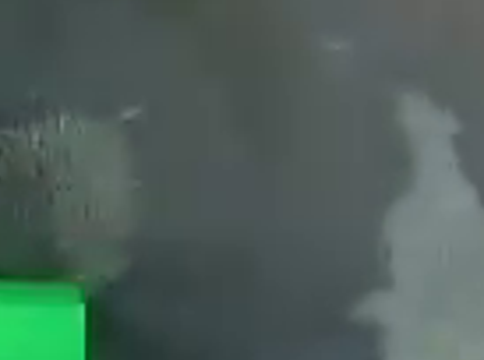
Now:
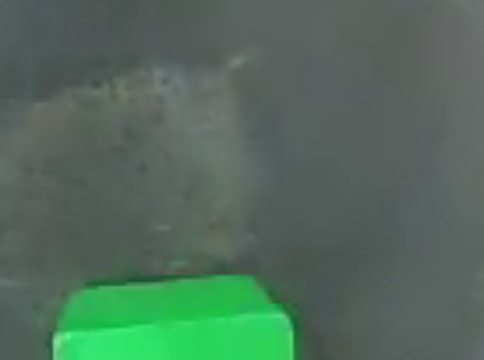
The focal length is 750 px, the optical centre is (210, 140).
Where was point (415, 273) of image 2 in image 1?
[286, 300]
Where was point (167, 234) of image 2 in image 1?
[66, 254]
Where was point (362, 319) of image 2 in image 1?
[236, 337]
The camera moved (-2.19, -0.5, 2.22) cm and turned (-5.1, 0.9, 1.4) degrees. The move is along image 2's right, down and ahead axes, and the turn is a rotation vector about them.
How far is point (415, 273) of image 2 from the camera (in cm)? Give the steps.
Match in image 1: (286, 300)
Lens distortion: too large to triangulate
Depth by eye ≈ 12.4 cm
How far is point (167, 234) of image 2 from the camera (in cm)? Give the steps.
Match in image 1: (66, 254)
Lens distortion: small
Corrected for the turn = (66, 254) rotated by (5.1, -0.9, -1.4) degrees = (57, 190)
Shift in x = 57 - 167 = -110 px
Pixels from centre = 57 - 210 = -153 px
Depth = (focal length * move right - pixels from centre * move ahead) / shift = (750 * (-2.19) - (-153) * 2.22) / (-110) = (-1642.5 - (-339.66)) / (-110) = -1302.84 / (-110) = 11.8 cm
